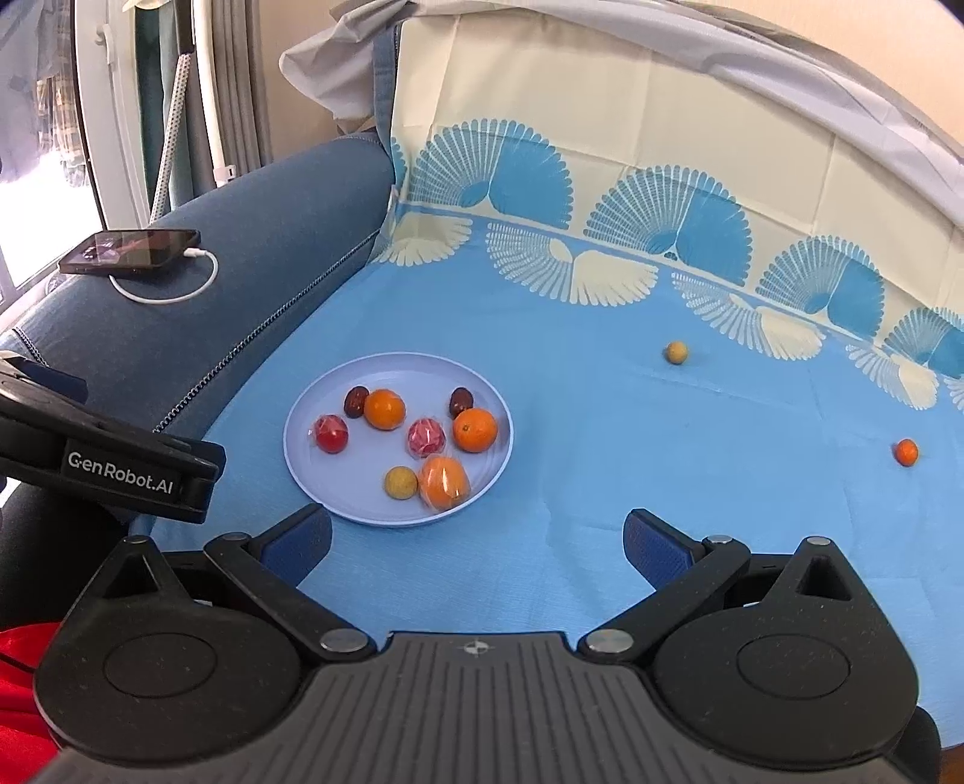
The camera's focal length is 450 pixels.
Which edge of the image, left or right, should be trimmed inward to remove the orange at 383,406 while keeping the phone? right
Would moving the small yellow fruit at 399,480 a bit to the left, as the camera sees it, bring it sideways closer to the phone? yes
